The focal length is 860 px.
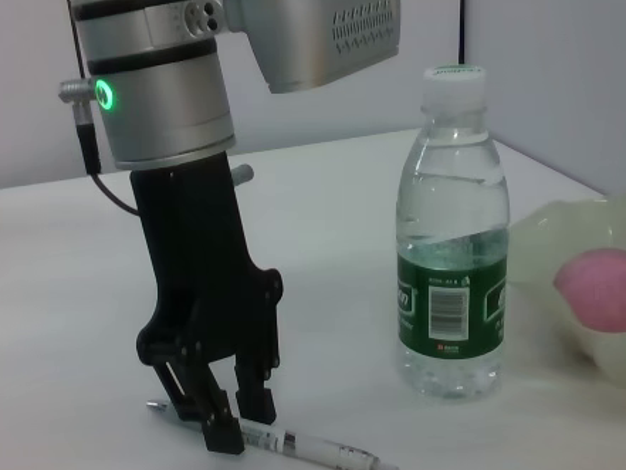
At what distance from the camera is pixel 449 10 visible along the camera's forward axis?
93.8cm

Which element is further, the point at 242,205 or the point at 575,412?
the point at 242,205

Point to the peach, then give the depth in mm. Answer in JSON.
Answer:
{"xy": [611, 291], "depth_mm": 482}

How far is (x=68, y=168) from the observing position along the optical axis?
0.899 meters

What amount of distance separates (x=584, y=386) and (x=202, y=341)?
0.230m

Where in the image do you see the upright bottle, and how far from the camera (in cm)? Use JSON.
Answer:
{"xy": [452, 237], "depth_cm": 43.7}

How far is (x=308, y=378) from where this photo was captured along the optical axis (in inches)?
20.15

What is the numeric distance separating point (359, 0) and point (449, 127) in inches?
3.53

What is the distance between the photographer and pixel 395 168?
0.862 metres

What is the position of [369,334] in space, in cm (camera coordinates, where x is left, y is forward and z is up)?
(-3.7, 55.7, -6.5)

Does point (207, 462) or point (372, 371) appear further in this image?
point (372, 371)

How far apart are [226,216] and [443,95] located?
121mm

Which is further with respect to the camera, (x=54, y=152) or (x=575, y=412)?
(x=54, y=152)

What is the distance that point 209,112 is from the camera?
37.2 centimetres

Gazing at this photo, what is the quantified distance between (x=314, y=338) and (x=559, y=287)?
0.158m

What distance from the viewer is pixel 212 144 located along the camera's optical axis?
1.228ft

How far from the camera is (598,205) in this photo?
23.49 inches

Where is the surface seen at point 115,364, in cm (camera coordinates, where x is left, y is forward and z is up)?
(12.3, 53.9, -8.1)

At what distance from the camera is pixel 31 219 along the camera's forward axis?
30.61 inches
